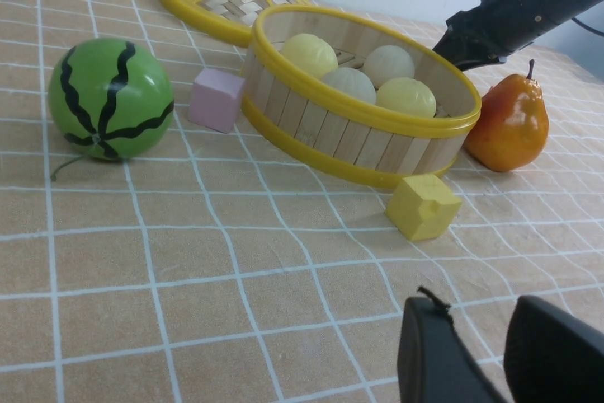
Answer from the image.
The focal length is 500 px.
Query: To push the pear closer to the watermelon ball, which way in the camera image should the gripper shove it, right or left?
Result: Left
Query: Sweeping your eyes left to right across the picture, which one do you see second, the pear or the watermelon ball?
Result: The pear
